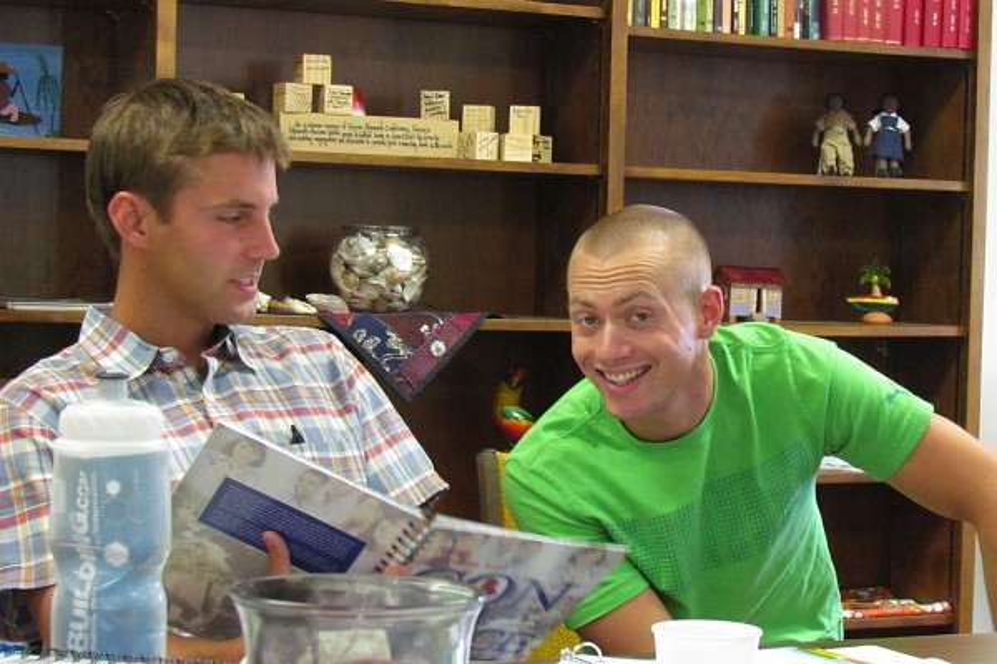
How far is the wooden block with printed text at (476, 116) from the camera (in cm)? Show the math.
Endpoints: (461, 118), (495, 118)
Actual size: about 8.2 cm
Size in pixels = 495 - 461 = 34 px
Focal length: about 1410 px
Depth = focal length * actual size / size in pixels = 1410 * 8.2 / 34 = 340.1 cm
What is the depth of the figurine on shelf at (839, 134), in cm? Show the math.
Endpoints: (836, 92), (836, 175)
Actual size: about 21.5 cm
Size in pixels = 175 - 92 = 83 px
Depth = focal length * actual size / size in pixels = 1410 * 21.5 / 83 = 365.2 cm
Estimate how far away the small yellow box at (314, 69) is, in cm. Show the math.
Endpoints: (295, 69), (332, 69)
Actual size: about 8.3 cm
Size in pixels = 332 - 295 = 37 px
Depth = focal length * actual size / size in pixels = 1410 * 8.3 / 37 = 316.3 cm
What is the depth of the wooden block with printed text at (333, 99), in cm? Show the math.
Endpoints: (313, 97), (353, 97)
Actual size: about 9.0 cm
Size in pixels = 353 - 313 = 40 px
Depth = focal length * actual size / size in pixels = 1410 * 9.0 / 40 = 317.2 cm
